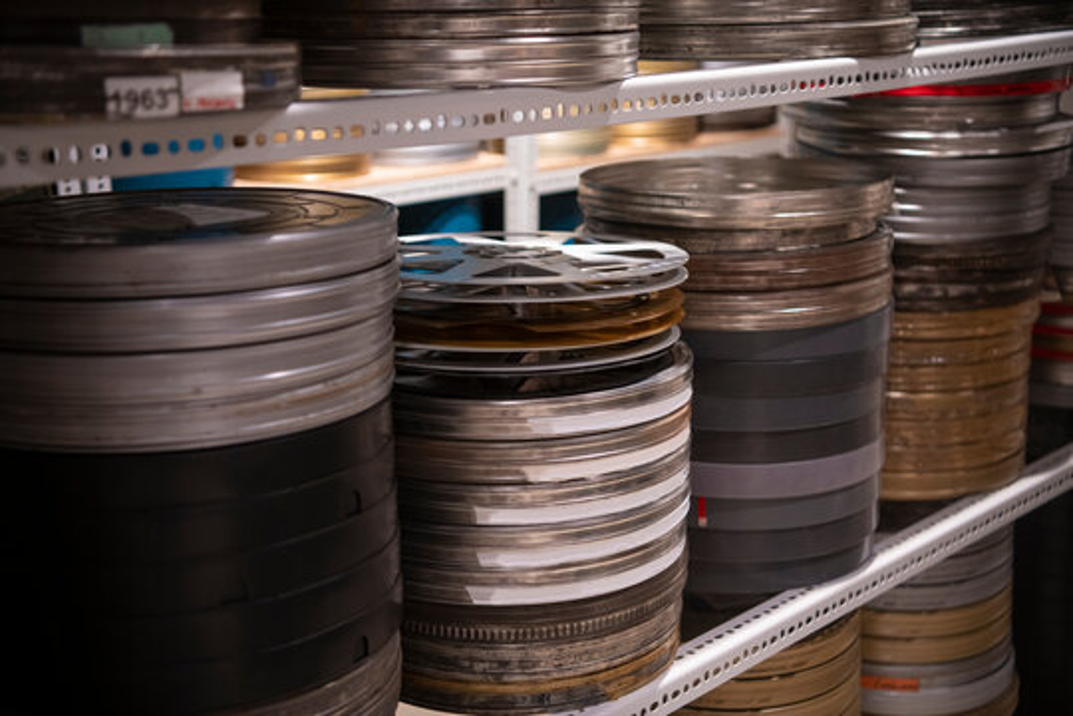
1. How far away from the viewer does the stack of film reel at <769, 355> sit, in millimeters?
Its depth is about 2534 mm.
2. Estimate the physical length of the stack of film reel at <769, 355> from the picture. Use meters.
0.510 m or so.
